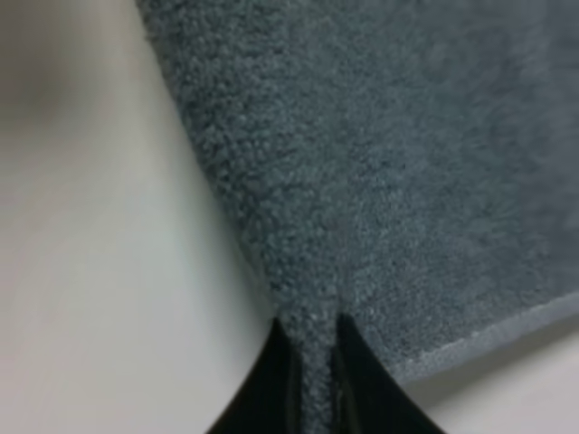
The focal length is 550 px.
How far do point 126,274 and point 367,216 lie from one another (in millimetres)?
90

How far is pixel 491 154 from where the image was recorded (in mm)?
215

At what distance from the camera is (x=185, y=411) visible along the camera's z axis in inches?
7.89

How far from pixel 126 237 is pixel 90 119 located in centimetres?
4.4

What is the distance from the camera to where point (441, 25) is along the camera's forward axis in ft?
0.703

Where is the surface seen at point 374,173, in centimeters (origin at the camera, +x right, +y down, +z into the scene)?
(3.1, -1.6, 20.5)

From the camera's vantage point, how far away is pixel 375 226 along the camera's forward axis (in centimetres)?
20.2

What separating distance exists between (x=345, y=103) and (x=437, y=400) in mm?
115

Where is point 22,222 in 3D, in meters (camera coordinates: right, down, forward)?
(-0.096, 0.002, 0.199)

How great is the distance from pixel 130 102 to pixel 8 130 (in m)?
0.044

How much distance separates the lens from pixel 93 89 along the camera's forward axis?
20.1 centimetres

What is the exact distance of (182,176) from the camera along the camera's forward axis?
0.665 ft

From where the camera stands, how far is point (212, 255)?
202 millimetres

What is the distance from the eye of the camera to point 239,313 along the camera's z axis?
202 millimetres

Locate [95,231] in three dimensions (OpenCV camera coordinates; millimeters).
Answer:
(-71, 5, 200)

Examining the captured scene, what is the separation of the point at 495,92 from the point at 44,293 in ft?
0.607

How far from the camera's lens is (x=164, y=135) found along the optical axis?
0.665 feet

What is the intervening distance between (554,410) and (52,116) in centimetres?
21.4
